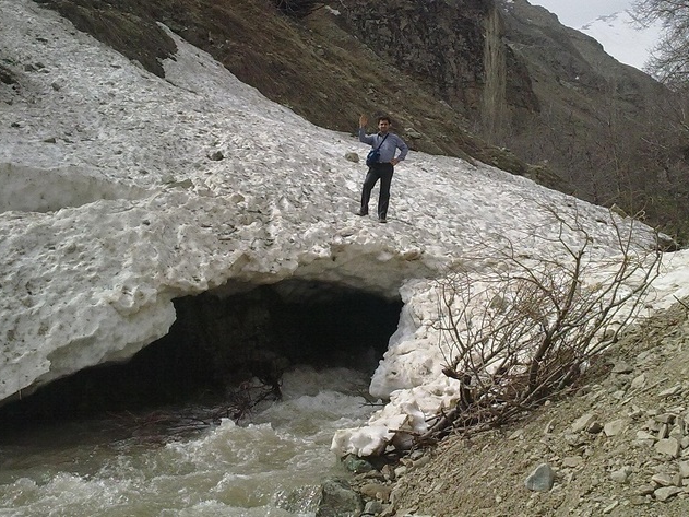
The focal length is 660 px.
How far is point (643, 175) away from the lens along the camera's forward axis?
18.5 meters

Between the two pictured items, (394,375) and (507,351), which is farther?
(394,375)

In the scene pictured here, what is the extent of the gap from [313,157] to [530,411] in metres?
5.89

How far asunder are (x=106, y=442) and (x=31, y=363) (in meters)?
1.08

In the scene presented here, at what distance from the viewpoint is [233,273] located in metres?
6.93

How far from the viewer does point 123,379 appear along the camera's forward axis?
290 inches

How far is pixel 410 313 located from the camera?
720 centimetres

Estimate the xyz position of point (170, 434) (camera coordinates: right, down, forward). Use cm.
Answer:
(-165, 167, 627)

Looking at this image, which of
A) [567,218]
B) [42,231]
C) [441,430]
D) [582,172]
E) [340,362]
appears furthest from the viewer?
[582,172]

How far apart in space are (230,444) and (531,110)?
3112cm

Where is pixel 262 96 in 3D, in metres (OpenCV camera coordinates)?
(-1.62, -3.20, 12.99)

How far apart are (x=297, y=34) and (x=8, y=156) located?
12059mm

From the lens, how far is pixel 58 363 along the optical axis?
19.0 ft

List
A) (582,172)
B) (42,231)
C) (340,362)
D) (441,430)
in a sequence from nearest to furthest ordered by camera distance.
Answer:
(441,430) → (42,231) → (340,362) → (582,172)

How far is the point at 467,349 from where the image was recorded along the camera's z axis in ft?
16.4

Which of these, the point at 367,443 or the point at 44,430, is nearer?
the point at 367,443

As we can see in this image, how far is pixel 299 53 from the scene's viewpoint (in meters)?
16.0

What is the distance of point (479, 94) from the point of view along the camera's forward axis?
29.3m

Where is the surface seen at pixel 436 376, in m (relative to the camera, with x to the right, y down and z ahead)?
(0.86, 1.10, 6.11)

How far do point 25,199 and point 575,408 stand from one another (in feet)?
19.6

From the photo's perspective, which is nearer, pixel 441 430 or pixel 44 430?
pixel 441 430

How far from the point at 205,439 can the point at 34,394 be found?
1.87 metres

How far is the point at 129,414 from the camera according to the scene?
6.82 metres
